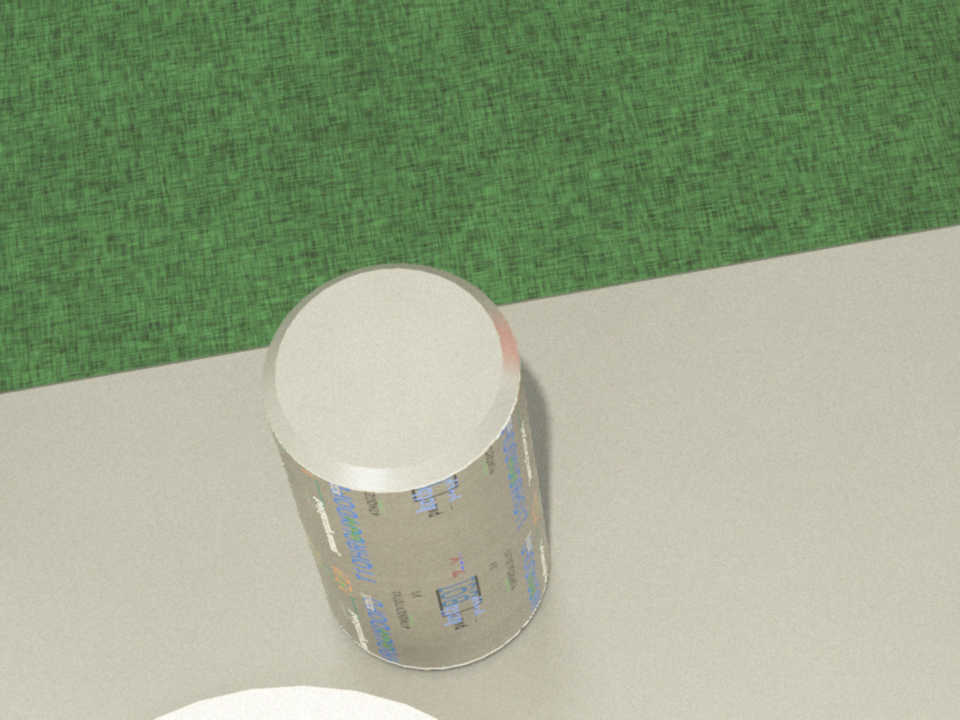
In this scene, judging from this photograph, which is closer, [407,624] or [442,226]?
[407,624]

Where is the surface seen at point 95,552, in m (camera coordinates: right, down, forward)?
(-0.114, 0.057, 0.814)

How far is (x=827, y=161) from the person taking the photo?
5.379 feet

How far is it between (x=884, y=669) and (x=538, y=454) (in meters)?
0.121

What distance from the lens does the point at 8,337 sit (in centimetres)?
162.9

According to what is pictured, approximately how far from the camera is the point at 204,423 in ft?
2.729

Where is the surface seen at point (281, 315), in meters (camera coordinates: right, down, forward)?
(-0.117, -0.026, 1.620)

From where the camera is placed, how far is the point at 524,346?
0.835m

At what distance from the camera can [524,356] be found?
834 mm

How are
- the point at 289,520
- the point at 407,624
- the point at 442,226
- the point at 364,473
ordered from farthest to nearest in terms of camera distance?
the point at 442,226
the point at 289,520
the point at 407,624
the point at 364,473

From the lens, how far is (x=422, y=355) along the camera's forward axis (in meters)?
0.696

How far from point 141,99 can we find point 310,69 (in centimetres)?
10.6

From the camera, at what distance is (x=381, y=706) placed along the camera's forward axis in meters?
0.767

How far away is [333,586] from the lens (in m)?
0.759

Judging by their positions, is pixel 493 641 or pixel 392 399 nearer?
pixel 392 399

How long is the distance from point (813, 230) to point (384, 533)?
3.106ft
